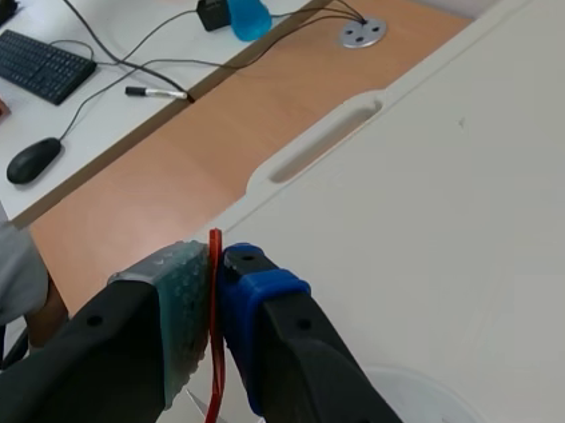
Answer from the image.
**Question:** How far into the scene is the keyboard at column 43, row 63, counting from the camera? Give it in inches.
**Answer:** Depth: 43.0 in.

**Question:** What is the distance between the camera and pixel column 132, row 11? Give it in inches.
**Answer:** Estimated at 45.0 in.

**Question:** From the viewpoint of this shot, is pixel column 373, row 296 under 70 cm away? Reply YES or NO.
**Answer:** YES

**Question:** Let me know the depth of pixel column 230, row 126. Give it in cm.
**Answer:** It's 81.0 cm away.

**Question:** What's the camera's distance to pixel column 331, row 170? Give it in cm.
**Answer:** 38.1 cm.

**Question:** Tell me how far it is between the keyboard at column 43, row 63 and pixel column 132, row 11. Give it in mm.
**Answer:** Estimated: 220 mm.

